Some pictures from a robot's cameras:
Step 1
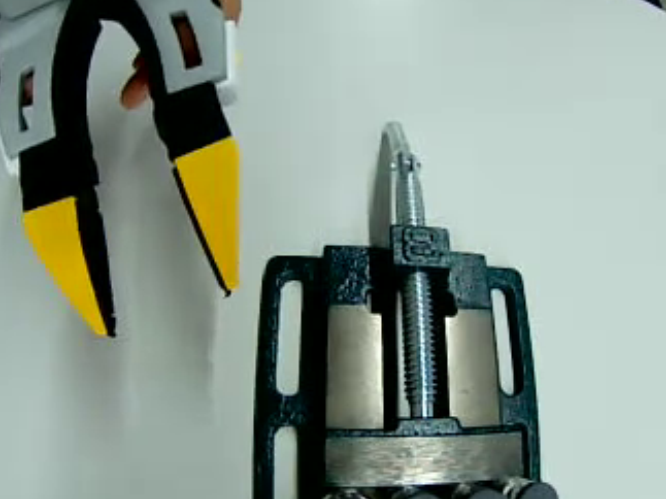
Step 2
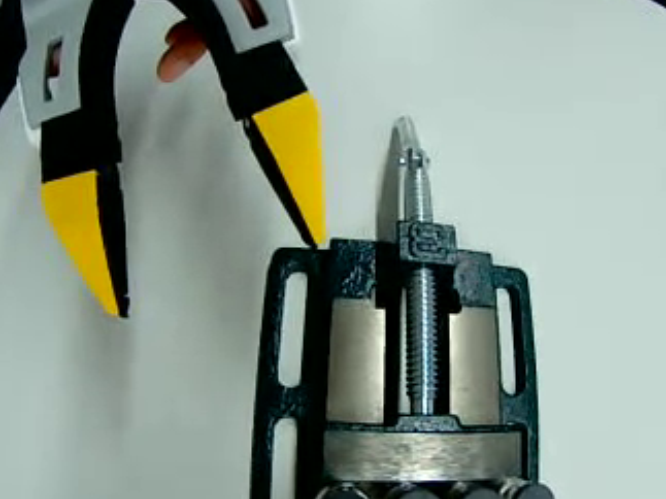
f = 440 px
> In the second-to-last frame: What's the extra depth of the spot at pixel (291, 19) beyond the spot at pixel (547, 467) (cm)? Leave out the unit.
14.8
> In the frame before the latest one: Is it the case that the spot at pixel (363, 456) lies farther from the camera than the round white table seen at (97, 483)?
no
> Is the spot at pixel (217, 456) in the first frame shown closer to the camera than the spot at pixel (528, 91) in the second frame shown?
yes
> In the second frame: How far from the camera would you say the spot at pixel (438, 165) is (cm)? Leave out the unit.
25.9
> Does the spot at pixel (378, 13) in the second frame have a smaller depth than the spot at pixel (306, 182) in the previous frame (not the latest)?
no
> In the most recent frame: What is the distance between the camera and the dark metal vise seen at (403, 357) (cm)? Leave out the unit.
17.3
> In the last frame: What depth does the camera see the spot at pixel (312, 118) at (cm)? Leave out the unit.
13.6
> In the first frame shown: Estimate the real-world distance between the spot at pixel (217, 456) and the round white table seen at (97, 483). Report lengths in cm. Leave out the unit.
6.5
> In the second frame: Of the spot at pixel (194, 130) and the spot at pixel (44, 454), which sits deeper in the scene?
spot at pixel (194, 130)
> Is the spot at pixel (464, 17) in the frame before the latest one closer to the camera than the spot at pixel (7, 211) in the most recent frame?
no
